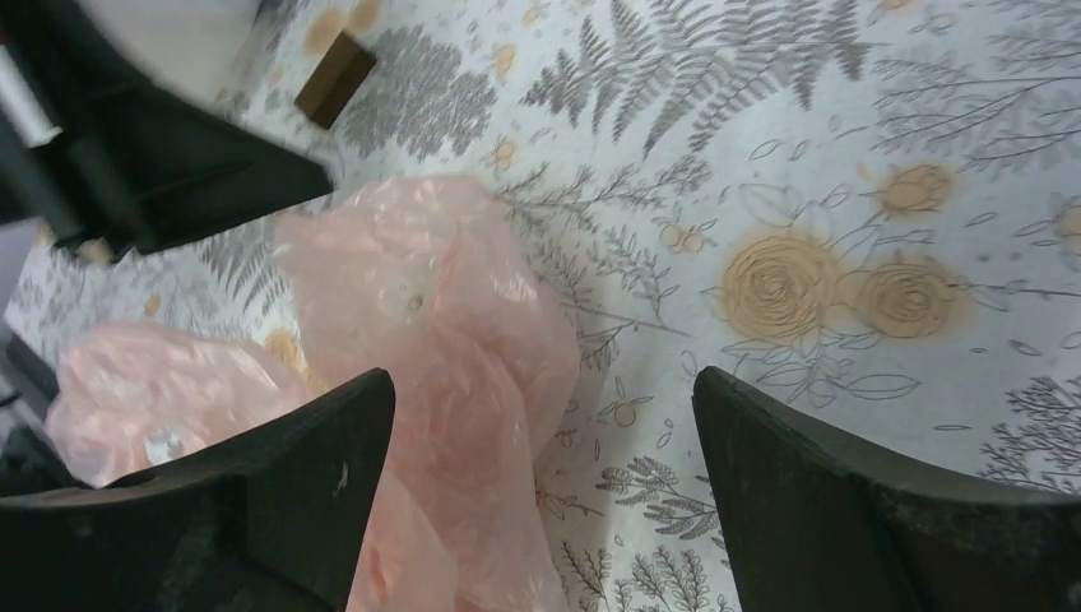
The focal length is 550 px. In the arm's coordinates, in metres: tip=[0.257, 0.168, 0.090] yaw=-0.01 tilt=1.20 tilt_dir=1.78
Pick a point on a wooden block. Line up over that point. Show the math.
Wooden block: at (343, 69)
Spot straight below the gripper: (650, 406)
Error right in the picture ≈ -0.184 m
Error up in the picture ≈ 0.220 m
Picture right, in the arm's axes = (cos(yaw), sin(yaw)) = (cos(-0.01), sin(-0.01)) = (1.000, -0.010)
Picture up, in the arm's axes = (-sin(yaw), cos(yaw)) = (0.010, 1.000)
Move = error right × picture right + error up × picture up = -0.184 × (1.000, -0.010) + 0.220 × (0.010, 1.000) = (-0.182, 0.222) m
New position = tip + move = (0.257, 0.168) + (-0.182, 0.222) = (0.075, 0.390) m
Length of the move = √((-0.182)² + 0.222²) = 0.287 m
Lined up to begin with (within 0.02 m)? 0.287 ≥ 0.02, so no
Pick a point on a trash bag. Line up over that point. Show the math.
Trash bag: at (497, 332)
Spot straight below the gripper: (650, 406)
Error right in the picture ≈ -0.045 m
Error up in the picture ≈ 0.027 m
Picture right, in the arm's axes = (cos(yaw), sin(yaw)) = (cos(-0.01), sin(-0.01)) = (1.000, -0.010)
Picture up, in the arm's axes = (-sin(yaw), cos(yaw)) = (0.010, 1.000)
Move = error right × picture right + error up × picture up = -0.045 × (1.000, -0.010) + 0.027 × (0.010, 1.000) = (-0.045, 0.027) m
New position = tip + move = (0.257, 0.168) + (-0.045, 0.027) = (0.212, 0.195) m
Length of the move = √((-0.045)² + 0.027²) = 0.052 m
Lined up to begin with (within 0.02 m)? 0.052 ≥ 0.02, so no
